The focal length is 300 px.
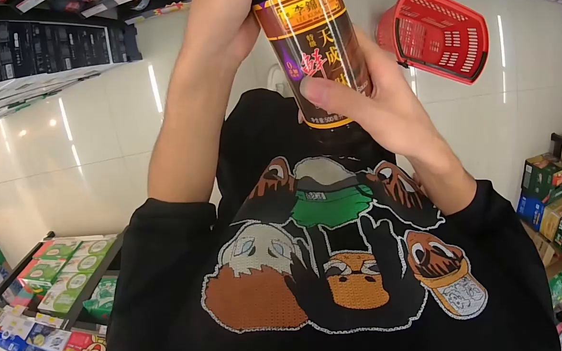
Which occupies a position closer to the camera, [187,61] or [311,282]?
[187,61]

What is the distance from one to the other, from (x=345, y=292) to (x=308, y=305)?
0.101 ft

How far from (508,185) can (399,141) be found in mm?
1847

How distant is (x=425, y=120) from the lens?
230 mm

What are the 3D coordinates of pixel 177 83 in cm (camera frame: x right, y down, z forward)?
(-8.5, -7.4, 22.1)

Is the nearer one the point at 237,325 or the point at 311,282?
the point at 237,325

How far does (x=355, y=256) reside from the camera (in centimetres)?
25.1

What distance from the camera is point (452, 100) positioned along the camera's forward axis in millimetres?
1246

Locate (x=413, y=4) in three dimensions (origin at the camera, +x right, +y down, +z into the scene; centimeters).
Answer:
(53.3, -66.6, 94.0)

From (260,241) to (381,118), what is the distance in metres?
0.153

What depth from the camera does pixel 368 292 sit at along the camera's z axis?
0.218 m

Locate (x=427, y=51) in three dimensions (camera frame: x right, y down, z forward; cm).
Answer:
(68.2, -56.1, 115.3)

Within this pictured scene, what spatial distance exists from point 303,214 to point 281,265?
0.070 meters

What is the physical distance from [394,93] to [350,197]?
0.433ft

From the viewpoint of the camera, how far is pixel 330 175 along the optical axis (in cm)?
35.7

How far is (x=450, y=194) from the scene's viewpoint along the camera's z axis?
0.289 meters

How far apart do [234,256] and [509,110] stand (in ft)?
5.785

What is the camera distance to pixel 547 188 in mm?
1241

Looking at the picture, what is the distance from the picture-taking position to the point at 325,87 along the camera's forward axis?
0.661 feet

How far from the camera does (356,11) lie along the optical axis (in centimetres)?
109.1
